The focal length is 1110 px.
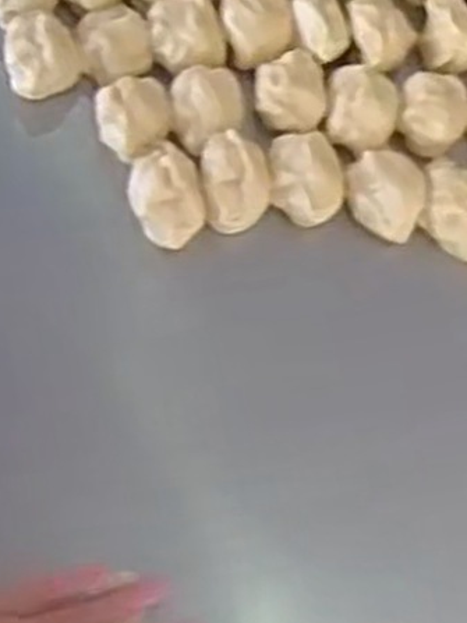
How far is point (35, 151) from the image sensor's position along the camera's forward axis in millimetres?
693

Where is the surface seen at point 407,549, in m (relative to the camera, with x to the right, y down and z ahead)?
(0.091, 0.125, 0.610)

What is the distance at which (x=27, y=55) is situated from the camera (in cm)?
67.6

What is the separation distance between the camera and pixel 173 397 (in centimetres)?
64.8

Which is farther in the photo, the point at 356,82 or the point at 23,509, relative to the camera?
the point at 356,82

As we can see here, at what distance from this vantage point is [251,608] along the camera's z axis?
0.604m

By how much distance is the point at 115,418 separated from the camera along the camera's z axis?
2.115 ft

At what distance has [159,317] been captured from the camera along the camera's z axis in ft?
2.165

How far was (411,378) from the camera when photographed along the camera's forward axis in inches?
25.37

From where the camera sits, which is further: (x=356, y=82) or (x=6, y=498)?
(x=356, y=82)

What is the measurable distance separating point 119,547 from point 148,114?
0.254m

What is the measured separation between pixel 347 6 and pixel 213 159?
0.497 feet

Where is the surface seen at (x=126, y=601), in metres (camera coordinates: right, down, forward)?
(-0.054, 0.143, 0.567)

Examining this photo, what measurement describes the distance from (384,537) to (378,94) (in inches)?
10.59

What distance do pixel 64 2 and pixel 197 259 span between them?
20.7cm

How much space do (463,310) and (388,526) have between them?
0.133 meters

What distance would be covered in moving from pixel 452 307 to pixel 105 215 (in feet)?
0.700

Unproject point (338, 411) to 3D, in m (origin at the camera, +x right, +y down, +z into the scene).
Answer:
(0.059, 0.056, 0.642)

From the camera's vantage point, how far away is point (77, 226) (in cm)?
67.3

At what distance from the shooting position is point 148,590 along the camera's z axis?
57.2 cm
